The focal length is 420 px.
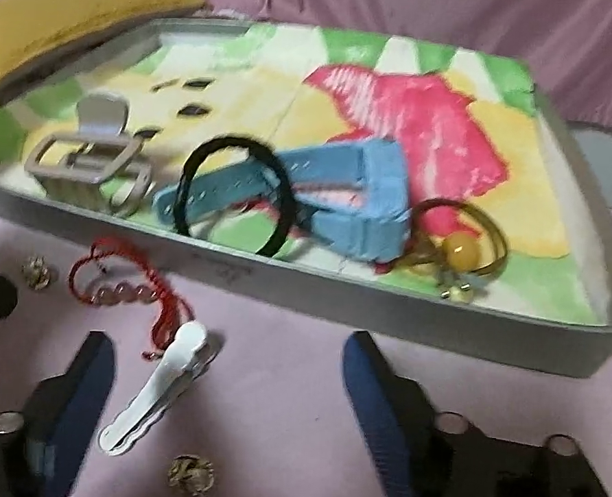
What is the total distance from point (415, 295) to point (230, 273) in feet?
0.217

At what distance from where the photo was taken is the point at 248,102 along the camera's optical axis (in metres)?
0.279

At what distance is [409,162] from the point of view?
0.786ft

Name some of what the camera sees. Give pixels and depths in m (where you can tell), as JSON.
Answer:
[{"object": "small ornament", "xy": [193, 476], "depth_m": 0.114}, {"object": "white clip", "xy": [160, 397], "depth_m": 0.131}, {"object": "black hair tie", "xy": [222, 188]}]

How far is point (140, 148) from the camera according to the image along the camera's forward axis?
0.179 m

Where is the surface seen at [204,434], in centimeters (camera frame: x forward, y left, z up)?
(12.7, 3.1, -6.2)

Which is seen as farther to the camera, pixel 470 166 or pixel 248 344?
pixel 470 166

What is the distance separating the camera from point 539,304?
167 millimetres

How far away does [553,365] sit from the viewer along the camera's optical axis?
144mm

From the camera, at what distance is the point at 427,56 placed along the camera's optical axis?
30.1 cm

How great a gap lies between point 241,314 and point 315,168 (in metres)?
0.078

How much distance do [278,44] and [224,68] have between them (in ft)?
0.165

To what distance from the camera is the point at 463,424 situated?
0.078 metres

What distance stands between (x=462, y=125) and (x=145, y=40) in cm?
28.0

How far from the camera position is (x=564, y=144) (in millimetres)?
230

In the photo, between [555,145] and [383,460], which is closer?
[383,460]

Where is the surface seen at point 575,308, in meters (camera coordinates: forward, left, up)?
(0.163, -0.125, -0.028)
